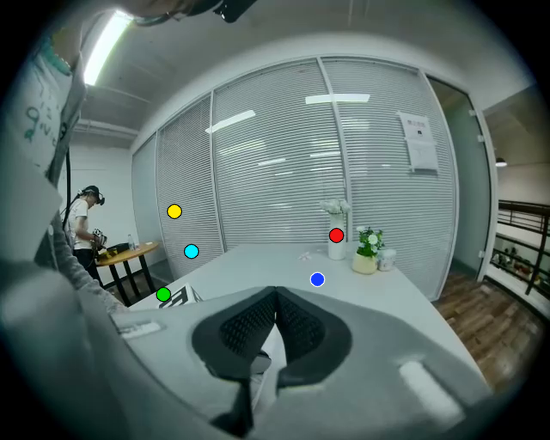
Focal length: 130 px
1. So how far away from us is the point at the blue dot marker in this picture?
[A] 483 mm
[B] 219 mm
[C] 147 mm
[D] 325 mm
[A]
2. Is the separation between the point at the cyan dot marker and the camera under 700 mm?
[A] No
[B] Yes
[A]
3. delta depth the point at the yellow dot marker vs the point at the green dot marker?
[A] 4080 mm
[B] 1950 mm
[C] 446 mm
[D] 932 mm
[D]
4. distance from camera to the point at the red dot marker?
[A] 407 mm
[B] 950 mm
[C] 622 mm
[C]
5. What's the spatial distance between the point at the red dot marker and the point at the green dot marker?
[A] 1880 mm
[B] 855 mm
[B]
